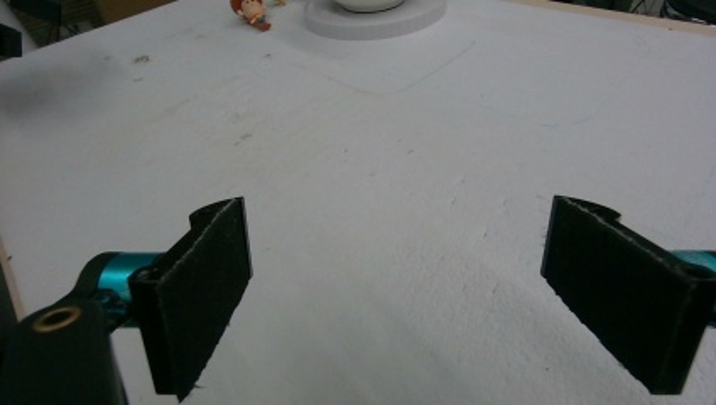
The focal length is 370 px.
Input: Give the depth of the spot at [541, 191] relative to the camera. (Unit: cm) Leave out the unit.
Output: 21.1
Input: For this image, determine the depth of the spot at [492, 58]. (Unit: cm) Leave out the unit.
Output: 32.8
Input: Distance of the spot at [541, 191] relative to the spot at [492, 58] (cm)? Leave out the unit.
Output: 17.1
Input: How far are the spot at [502, 228] and the spot at [262, 169] from each other (cm)? Leave out the unit.
Output: 15.6
Input: Identify the one closer to the camera: the spot at [262, 169] or the spot at [347, 252].
Output: spot at [347, 252]
Input: How far do you reckon the spot at [208, 105] is from the spot at [265, 323] (cm)? Leave out the unit.
Output: 22.6
